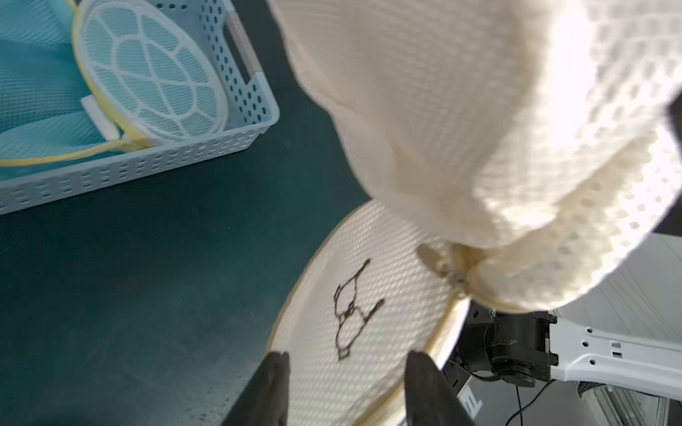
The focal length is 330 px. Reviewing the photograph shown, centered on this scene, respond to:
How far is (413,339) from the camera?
11.9 centimetres

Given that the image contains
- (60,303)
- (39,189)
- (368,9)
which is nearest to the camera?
(368,9)

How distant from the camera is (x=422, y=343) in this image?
11.6 cm

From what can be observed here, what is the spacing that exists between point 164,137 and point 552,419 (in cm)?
75.9

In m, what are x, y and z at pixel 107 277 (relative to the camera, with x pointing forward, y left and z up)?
(0.324, 0.224, -0.057)

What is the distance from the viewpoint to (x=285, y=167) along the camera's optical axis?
0.459 m

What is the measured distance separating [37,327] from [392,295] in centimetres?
32.6

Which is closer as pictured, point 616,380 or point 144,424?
point 144,424

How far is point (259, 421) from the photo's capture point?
0.073 m

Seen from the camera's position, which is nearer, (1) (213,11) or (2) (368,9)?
(2) (368,9)

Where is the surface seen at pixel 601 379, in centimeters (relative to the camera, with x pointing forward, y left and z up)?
(39.7, -31.1, -18.4)

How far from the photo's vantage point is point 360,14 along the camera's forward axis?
0.069 meters

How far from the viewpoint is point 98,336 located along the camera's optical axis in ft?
1.021

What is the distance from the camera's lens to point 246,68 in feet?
1.338

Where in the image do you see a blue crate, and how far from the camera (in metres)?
(170, 161), 0.351 metres

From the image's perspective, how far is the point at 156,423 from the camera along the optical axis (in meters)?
0.318

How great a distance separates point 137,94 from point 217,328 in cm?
24.3

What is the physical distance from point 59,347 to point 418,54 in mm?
373
